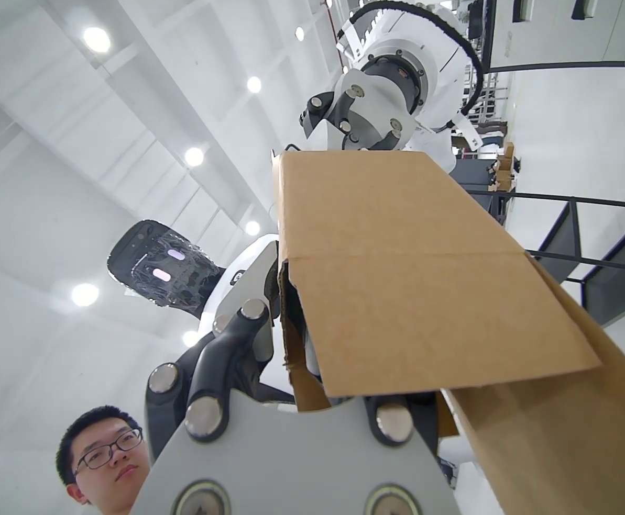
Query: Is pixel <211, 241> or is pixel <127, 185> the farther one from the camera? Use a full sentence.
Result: Of the pair pixel <211, 241> and pixel <127, 185>, the one farther out is pixel <211, 241>.
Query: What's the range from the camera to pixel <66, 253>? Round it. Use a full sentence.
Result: The picture puts pixel <66, 253> at a depth of 2.6 m.
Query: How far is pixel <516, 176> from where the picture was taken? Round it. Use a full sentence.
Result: The camera depth at pixel <516, 176> is 3.7 m.
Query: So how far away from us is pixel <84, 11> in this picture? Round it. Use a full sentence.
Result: Pixel <84, 11> is at a depth of 2.4 m.
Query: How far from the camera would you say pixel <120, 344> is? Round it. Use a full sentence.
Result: In this image, the depth of pixel <120, 344> is roughly 3.2 m.
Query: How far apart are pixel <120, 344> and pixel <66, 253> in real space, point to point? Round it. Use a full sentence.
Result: The actual distance between pixel <120, 344> and pixel <66, 253> is close to 1.3 m.
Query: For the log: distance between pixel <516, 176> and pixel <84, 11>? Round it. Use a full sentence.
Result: The straight-line distance between pixel <516, 176> and pixel <84, 11> is 6.1 m.
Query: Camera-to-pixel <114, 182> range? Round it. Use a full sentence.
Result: From the look of it, pixel <114, 182> is 2.9 m from the camera.
